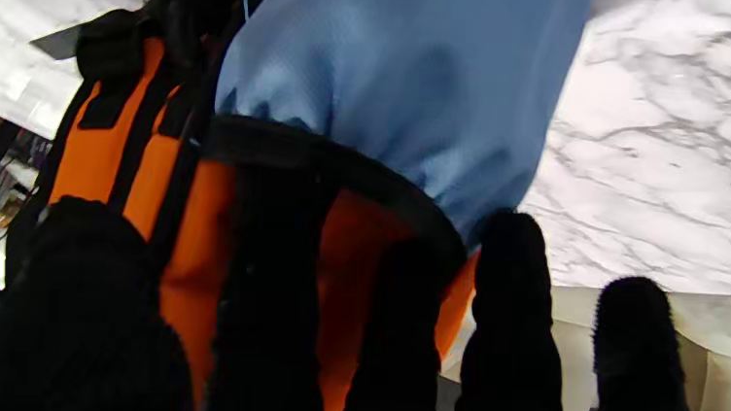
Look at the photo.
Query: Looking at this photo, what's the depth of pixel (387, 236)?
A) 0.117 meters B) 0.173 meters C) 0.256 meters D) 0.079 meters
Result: A
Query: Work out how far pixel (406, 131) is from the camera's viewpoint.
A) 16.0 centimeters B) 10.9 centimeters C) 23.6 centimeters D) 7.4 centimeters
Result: B
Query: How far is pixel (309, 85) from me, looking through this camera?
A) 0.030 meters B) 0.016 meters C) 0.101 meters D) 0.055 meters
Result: C
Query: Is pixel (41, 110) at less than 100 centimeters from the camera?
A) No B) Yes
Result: B
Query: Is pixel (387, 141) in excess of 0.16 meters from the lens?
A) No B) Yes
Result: A
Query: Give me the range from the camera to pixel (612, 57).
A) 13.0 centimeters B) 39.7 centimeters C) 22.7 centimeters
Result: C
